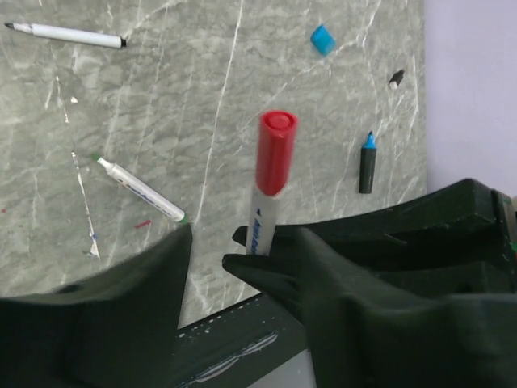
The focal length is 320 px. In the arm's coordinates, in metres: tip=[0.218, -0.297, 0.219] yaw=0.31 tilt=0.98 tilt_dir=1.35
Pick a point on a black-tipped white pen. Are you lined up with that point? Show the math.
Black-tipped white pen: at (69, 34)
Spot straight below the gripper: (244, 233)
Offset right in the image ≈ -0.047 m
Offset up in the image ≈ 0.144 m
Image right, in the arm's axes = (cos(yaw), sin(yaw)) = (cos(0.31), sin(0.31)) = (0.952, 0.305)
Image up, in the arm's axes = (-sin(yaw), cos(yaw)) = (-0.305, 0.952)
Move = offset right * image right + offset up * image up = -0.047 * (0.952, 0.305) + 0.144 * (-0.305, 0.952) = (-0.089, 0.123) m
New position = tip + move = (0.218, -0.297) + (-0.089, 0.123) = (0.129, -0.174) m
Length of the move = sqrt((-0.089)^2 + 0.123^2) = 0.152 m
Lined up (within 0.02 m)? 0.152 >= 0.02, so no
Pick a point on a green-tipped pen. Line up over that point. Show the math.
Green-tipped pen: at (141, 190)
Spot straight below the gripper: (244, 233)
Offset right in the image ≈ 0.012 m, after correcting for the viewing angle (in raw pixels, the point is left of the landing spot)
Offset up in the image ≈ 0.009 m
Image right, in the arm's axes = (cos(yaw), sin(yaw)) = (cos(0.31), sin(0.31)) = (0.952, 0.305)
Image up, in the arm's axes = (-sin(yaw), cos(yaw)) = (-0.305, 0.952)
Move = offset right * image right + offset up * image up = 0.012 * (0.952, 0.305) + 0.009 * (-0.305, 0.952) = (0.009, 0.012) m
New position = tip + move = (0.218, -0.297) + (0.009, 0.012) = (0.227, -0.285) m
Length of the move = sqrt(0.009^2 + 0.012^2) = 0.015 m
Lined up to begin with (within 0.02 m)? 0.015 < 0.02, so yes
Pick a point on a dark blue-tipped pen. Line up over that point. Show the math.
Dark blue-tipped pen: at (367, 162)
Spot straight below the gripper: (244, 233)
Offset right in the image ≈ 0.357 m
Offset up in the image ≈ 0.044 m
Image right, in the arm's axes = (cos(yaw), sin(yaw)) = (cos(0.31), sin(0.31)) = (0.952, 0.305)
Image up, in the arm's axes = (-sin(yaw), cos(yaw)) = (-0.305, 0.952)
Move = offset right * image right + offset up * image up = 0.357 * (0.952, 0.305) + 0.044 * (-0.305, 0.952) = (0.326, 0.151) m
New position = tip + move = (0.218, -0.297) + (0.326, 0.151) = (0.544, -0.146) m
Length of the move = sqrt(0.326^2 + 0.151^2) = 0.359 m
Lined up to begin with (within 0.02 m)? 0.359 >= 0.02, so no
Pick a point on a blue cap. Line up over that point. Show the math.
Blue cap: at (323, 39)
Spot straight below the gripper: (244, 233)
Offset right in the image ≈ 0.247 m
Offset up in the image ≈ 0.205 m
Image right, in the arm's axes = (cos(yaw), sin(yaw)) = (cos(0.31), sin(0.31)) = (0.952, 0.305)
Image up, in the arm's axes = (-sin(yaw), cos(yaw)) = (-0.305, 0.952)
Move = offset right * image right + offset up * image up = 0.247 * (0.952, 0.305) + 0.205 * (-0.305, 0.952) = (0.173, 0.270) m
New position = tip + move = (0.218, -0.297) + (0.173, 0.270) = (0.391, -0.027) m
Length of the move = sqrt(0.173^2 + 0.270^2) = 0.321 m
Lined up to begin with (within 0.02 m)? 0.321 >= 0.02, so no
